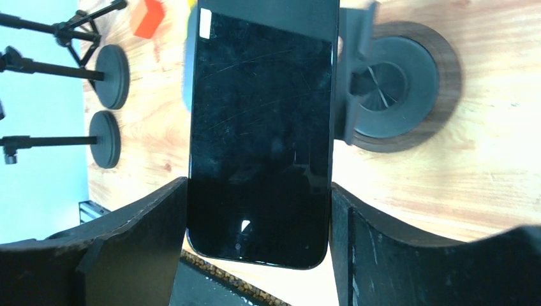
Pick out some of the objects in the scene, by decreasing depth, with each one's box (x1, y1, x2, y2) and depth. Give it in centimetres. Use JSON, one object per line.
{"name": "black round stand", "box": [0, 111, 121, 169], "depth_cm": 50.1}
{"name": "black microphone stand", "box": [0, 0, 130, 110], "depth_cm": 46.4}
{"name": "black round stand", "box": [94, 45, 130, 110], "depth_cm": 46.4}
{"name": "orange block", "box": [130, 0, 165, 39], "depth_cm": 36.6}
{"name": "black round stand", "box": [350, 22, 462, 152], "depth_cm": 18.3}

